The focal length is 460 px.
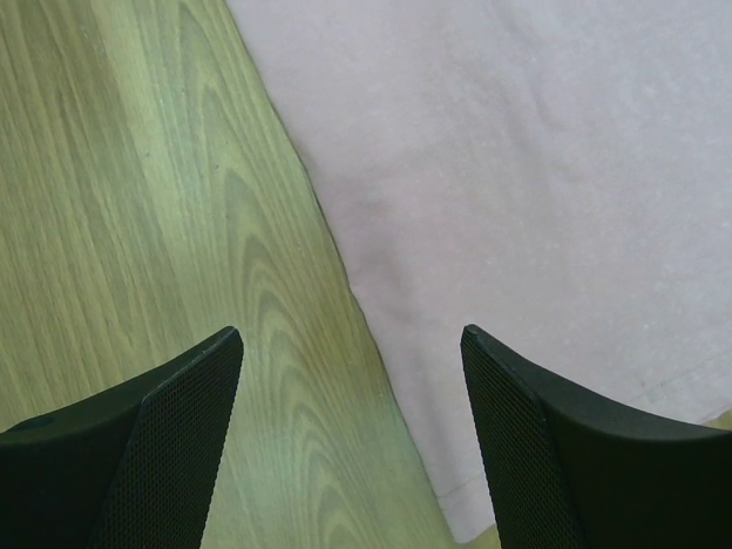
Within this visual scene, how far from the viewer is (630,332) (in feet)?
0.808

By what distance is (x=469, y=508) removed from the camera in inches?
9.61

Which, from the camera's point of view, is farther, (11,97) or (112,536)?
(11,97)

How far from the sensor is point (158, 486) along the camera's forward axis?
0.092m

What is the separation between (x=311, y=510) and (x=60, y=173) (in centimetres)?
21.9

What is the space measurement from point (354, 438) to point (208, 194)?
14.9cm

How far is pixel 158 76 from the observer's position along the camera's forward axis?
23.7 centimetres

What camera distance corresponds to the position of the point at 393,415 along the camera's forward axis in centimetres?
24.2

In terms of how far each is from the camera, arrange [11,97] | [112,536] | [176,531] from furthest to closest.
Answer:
[11,97], [176,531], [112,536]

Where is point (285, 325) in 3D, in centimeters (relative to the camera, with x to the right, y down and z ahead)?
(-4.2, 2.7, 24.0)

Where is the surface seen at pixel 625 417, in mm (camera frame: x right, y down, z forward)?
(44, 24, 76)

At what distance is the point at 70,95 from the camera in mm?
236

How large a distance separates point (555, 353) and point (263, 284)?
0.159 m

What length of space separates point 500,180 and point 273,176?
11.9 centimetres

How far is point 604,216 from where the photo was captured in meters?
0.245

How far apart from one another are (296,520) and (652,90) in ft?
0.977

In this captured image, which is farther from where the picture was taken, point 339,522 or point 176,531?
point 339,522

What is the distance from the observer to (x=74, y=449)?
0.067 meters

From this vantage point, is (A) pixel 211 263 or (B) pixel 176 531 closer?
(B) pixel 176 531

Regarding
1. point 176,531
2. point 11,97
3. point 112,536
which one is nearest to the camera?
point 112,536

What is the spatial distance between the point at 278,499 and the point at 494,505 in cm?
16.0

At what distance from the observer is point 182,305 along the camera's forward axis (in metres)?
0.238

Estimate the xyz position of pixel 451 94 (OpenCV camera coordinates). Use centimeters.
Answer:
(4.5, -9.5, 24.1)
